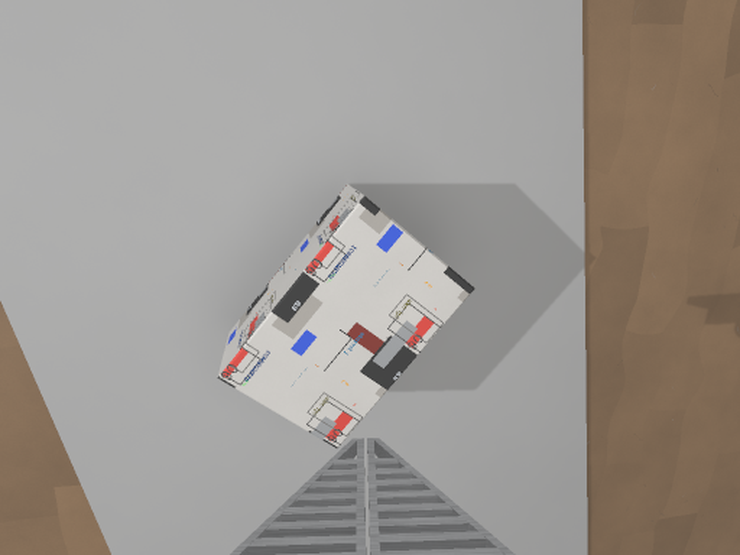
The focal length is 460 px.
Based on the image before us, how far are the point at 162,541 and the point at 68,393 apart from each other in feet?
0.34

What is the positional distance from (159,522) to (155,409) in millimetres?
71

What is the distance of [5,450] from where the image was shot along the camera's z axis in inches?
9.15

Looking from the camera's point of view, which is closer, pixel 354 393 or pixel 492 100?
pixel 354 393

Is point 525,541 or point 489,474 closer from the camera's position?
point 489,474

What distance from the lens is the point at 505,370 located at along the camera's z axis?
10.69 inches

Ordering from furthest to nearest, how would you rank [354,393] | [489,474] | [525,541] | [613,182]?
1. [525,541]
2. [489,474]
3. [613,182]
4. [354,393]

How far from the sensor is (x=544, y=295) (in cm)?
26.2

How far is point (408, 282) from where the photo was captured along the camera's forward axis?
0.628ft

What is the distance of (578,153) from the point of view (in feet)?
0.79

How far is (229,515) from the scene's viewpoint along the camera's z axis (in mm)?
265

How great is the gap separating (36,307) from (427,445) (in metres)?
0.22

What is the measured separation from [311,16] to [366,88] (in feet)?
0.12

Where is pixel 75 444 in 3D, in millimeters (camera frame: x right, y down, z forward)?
(-150, 85, 236)

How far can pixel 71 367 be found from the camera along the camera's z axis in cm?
22.4

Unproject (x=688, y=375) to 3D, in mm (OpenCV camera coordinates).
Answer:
(208, 64, 302)

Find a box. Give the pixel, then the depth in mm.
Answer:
(341,320), 191 mm

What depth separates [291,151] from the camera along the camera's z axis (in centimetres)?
21.5
